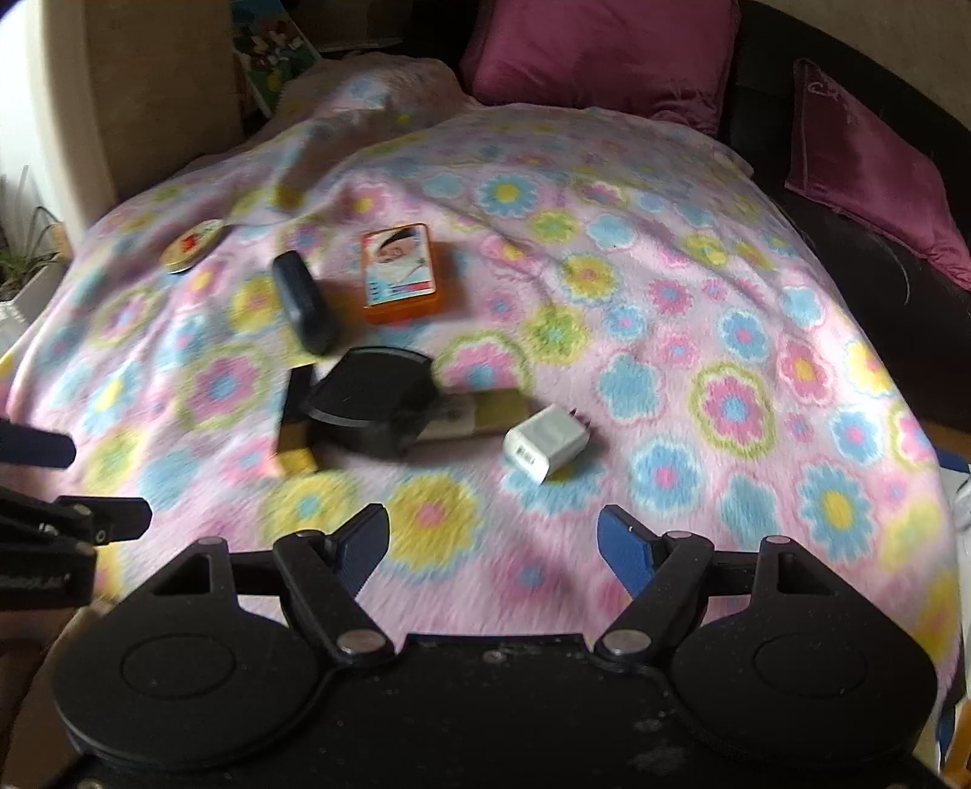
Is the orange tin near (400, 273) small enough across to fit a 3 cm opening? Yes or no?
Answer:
no
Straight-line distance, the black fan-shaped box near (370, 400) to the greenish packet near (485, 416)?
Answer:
7.1 cm
